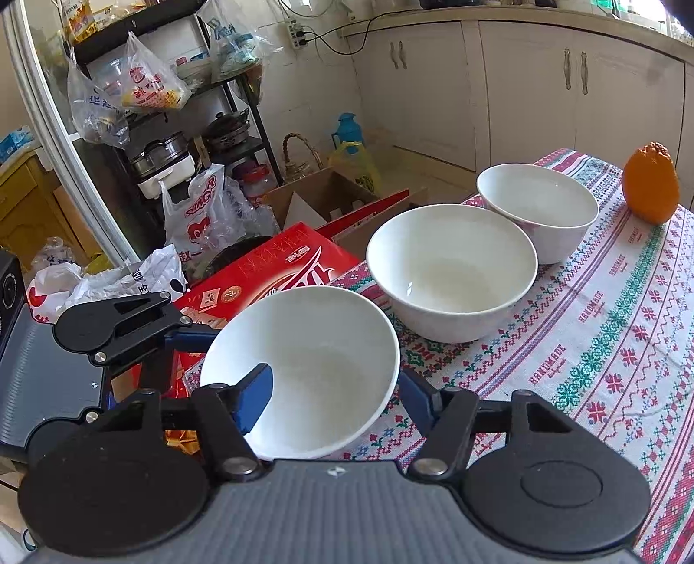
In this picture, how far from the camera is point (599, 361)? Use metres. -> I'd estimate 0.164 m.
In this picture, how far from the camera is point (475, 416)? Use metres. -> I'd estimate 0.079 m.
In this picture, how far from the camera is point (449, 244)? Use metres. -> I'd estimate 0.233 m.
